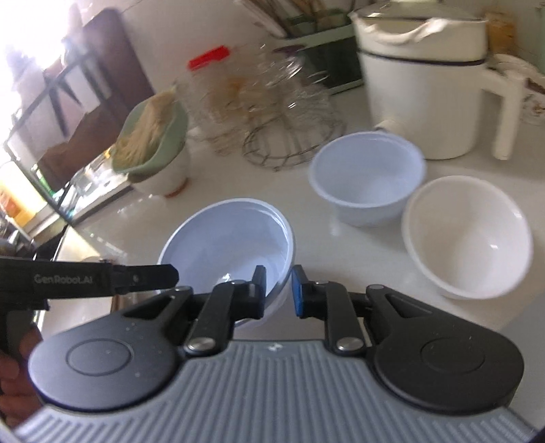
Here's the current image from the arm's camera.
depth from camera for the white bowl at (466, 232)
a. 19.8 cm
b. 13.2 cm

a.

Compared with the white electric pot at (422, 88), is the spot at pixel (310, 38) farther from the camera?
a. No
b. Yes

b.

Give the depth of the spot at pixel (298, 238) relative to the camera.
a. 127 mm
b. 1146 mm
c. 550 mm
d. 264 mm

d.

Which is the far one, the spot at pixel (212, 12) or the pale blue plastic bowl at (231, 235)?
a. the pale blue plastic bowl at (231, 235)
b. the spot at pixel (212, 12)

b.

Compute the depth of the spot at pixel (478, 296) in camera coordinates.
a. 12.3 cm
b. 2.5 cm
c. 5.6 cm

a.

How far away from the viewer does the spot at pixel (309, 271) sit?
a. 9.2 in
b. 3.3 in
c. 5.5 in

a.

